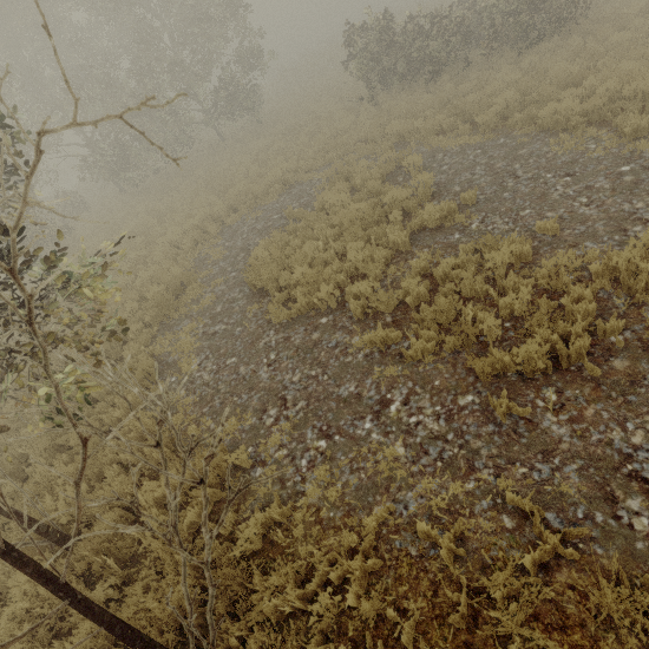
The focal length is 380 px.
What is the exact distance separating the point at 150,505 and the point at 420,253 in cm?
700

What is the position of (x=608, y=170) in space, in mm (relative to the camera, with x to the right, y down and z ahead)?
(6084, -3282, 7969)

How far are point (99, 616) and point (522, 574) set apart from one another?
3.88m

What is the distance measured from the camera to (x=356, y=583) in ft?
12.7

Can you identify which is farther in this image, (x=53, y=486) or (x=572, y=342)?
(x=53, y=486)

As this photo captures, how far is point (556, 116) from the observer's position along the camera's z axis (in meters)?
10.2

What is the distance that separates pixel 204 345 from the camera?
9107mm

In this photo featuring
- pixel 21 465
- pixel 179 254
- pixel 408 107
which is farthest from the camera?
pixel 408 107

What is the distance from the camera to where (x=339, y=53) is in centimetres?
3479

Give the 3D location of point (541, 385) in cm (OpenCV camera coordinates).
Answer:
(293, 83, 494)

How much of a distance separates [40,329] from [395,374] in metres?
6.03

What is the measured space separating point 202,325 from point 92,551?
563 cm

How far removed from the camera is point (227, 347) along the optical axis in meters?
8.65

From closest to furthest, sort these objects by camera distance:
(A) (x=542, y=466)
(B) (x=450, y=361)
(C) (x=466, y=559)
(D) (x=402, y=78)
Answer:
(C) (x=466, y=559) → (A) (x=542, y=466) → (B) (x=450, y=361) → (D) (x=402, y=78)

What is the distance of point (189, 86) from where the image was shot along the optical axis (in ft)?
73.6

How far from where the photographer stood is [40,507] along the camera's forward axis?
6191 millimetres

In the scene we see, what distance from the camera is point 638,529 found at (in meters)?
3.44

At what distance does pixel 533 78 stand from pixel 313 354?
1258 cm

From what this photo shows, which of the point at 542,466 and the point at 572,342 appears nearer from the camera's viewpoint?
the point at 542,466

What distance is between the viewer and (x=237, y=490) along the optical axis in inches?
133

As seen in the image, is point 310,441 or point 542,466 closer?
point 542,466

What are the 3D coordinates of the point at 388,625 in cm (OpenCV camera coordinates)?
(65, 306, 367)

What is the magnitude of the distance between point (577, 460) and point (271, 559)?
151 inches
